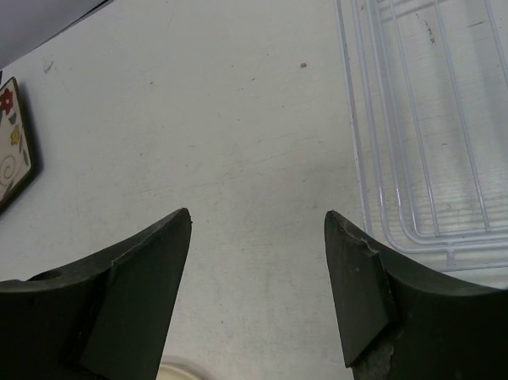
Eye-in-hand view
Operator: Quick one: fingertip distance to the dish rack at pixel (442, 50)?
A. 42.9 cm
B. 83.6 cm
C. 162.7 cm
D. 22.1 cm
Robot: D
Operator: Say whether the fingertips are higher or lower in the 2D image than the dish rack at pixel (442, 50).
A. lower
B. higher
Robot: A
